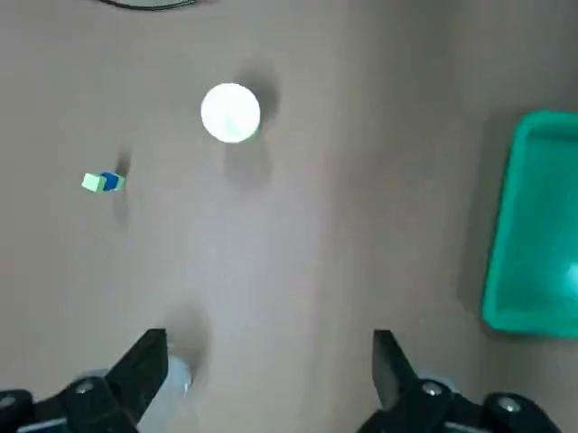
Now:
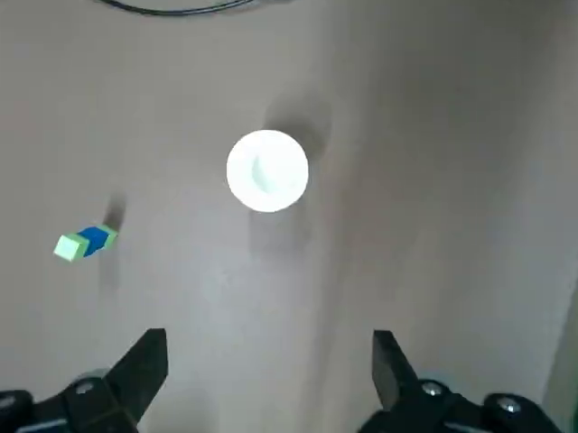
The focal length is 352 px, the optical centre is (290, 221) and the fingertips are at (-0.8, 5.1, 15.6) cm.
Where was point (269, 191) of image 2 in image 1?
[233, 127]
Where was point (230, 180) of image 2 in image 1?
[205, 120]
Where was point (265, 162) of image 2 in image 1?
[229, 106]
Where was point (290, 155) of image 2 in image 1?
[245, 100]
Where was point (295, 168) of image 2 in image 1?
[250, 109]
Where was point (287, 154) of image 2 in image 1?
[243, 99]
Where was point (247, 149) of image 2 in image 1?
[215, 97]
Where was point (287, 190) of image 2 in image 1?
[246, 125]
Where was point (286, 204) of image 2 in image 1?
[247, 136]
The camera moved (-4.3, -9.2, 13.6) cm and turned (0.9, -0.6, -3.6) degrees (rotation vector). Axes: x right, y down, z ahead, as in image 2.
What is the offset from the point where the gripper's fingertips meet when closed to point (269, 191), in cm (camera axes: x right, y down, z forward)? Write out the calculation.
In image 1: (233, 127)
Lens distortion: small
Without the rotation = (233, 127) rotated by (-0.9, 0.6, 3.6) degrees = (243, 130)
Shift in y = 130 − 191 = -61 px
Pixels from centre = 130 − 221 = -91 px
Depth = (focal length × move down − pixels from centre × move ahead) ÷ shift = (352 × (-9.2) − (-91) × 13.6) ÷ (-61) = (-3238.4 − (-1237.6)) ÷ (-61) = -2000.8 ÷ (-61) = 32.8 cm
Right of the camera = (x − centre x) × depth ÷ focal length = (269 − 290) × 32.8 ÷ 352 = -2.0 cm
Down from the camera = (y − centre y) × depth ÷ focal length = (191 − 221) × 32.8 ÷ 352 = -2.8 cm
Offset = (right, down, depth) − fingertips = (-2.0, -2.8, 32.8) − (-0.8, 5.1, 15.6) = (-1.2, -7.9, 17.2) cm
Between the fingers? no
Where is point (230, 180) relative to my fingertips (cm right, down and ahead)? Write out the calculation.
In image 1: (205, 120)
Lens distortion: small
Without the rotation = (205, 120) rotated by (-0.9, 0.6, 3.6) degrees = (216, 121)
Shift in y = 121 − 180 = -59 px
Pixels from centre = 121 − 221 = -100 px
Depth = (focal length × move down − pixels from centre × move ahead) ÷ shift = (352 × (-9.2) − (-100) × 13.6) ÷ (-59) = (-3238.4 − (-1360)) ÷ (-59) = -1878.4 ÷ (-59) = 31.8 cm
Right of the camera = (x − centre x) × depth ÷ focal length = (230 − 290) × 31.8 ÷ 352 = -5.4 cm
Down from the camera = (y − centre y) × depth ÷ focal length = (180 − 221) × 31.8 ÷ 352 = -3.7 cm
Offset = (right, down, depth) − fingertips = (-5.4, -3.7, 31.8) − (-0.8, 5.1, 15.6) = (-4.6, -8.8, 16.2) cm
Between the fingers? no
